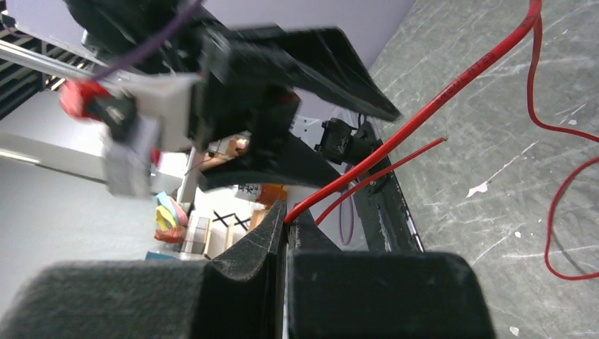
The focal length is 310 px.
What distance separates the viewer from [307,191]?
0.964 meters

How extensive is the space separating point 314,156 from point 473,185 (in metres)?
0.288

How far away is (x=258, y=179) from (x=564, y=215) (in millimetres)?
329

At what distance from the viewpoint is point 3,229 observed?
106.34 inches

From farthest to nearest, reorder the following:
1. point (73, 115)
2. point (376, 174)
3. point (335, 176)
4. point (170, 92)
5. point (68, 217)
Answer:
point (68, 217) → point (376, 174) → point (335, 176) → point (170, 92) → point (73, 115)

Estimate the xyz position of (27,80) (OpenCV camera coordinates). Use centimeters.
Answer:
(-301.2, -95.3, 328.7)

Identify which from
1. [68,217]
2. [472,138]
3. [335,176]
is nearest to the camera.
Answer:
[335,176]

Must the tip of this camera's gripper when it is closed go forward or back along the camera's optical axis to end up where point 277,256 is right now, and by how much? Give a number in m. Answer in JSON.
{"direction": "back", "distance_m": 0.067}

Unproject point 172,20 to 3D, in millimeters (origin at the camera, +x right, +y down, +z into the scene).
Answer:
(-98, -109, 224)

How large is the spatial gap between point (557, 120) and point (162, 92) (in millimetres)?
427

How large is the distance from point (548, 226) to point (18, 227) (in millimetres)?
3759

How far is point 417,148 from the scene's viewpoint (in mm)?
569

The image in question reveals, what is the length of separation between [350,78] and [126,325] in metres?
0.208

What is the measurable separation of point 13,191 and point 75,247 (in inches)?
32.95

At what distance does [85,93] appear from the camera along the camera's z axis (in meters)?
0.166

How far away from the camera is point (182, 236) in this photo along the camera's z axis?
2.906 metres

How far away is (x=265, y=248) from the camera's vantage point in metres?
0.085

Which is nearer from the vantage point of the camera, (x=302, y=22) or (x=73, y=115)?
(x=73, y=115)

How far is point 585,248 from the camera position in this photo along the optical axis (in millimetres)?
304

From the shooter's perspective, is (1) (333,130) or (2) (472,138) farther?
(1) (333,130)

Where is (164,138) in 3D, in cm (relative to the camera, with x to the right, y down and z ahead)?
(-9.6, -2.0, 20.8)

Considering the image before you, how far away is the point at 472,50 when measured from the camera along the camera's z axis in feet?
1.698

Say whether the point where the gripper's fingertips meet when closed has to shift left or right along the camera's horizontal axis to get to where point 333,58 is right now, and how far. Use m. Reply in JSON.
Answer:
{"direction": "right", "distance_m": 0.026}

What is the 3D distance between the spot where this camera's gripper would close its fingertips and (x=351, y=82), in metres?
0.108

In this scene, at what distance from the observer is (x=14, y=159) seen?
301.6 centimetres

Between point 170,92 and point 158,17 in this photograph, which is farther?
point 158,17

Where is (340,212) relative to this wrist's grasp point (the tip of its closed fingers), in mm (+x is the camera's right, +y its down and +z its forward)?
(91, 88, 596)
